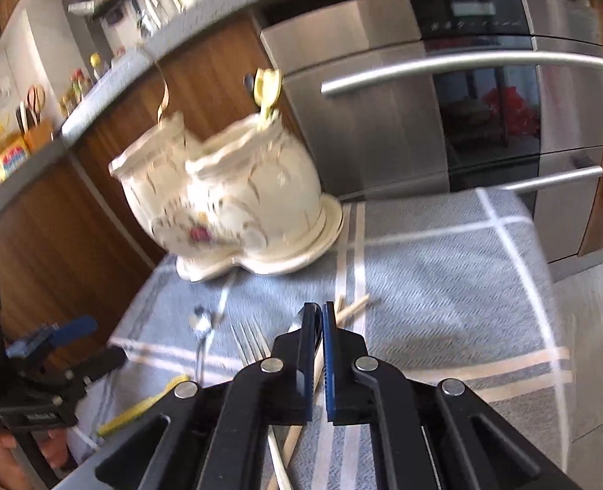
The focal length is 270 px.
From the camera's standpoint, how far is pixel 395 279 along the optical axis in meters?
0.184

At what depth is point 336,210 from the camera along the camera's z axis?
0.759 feet

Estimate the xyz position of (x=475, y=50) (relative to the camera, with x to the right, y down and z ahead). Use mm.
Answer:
(233, -269, 245)

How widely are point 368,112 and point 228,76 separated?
206mm

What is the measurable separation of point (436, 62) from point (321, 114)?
17.5cm

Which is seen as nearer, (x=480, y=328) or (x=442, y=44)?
(x=480, y=328)

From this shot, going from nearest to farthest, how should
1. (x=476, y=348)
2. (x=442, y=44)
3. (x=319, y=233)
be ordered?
(x=476, y=348)
(x=319, y=233)
(x=442, y=44)

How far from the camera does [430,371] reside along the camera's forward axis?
0.418ft

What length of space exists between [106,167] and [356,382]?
59.2 cm

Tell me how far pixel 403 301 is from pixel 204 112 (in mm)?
377

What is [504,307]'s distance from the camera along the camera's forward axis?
0.129m

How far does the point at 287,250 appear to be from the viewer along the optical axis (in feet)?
0.681

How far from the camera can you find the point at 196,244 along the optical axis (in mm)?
229

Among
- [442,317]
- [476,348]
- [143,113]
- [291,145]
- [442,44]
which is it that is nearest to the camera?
[476,348]

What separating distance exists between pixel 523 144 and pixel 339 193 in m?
0.339

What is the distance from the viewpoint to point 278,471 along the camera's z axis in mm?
112

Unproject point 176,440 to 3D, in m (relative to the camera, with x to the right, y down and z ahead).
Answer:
(-0.030, 0.046, 0.048)

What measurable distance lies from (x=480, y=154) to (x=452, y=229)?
26.9 centimetres

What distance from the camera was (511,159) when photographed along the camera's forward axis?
0.344m

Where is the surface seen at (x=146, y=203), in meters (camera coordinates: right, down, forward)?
(-0.127, -0.034, 0.197)

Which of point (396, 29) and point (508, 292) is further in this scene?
point (396, 29)

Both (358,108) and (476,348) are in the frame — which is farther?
(358,108)

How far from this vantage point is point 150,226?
8.33 inches
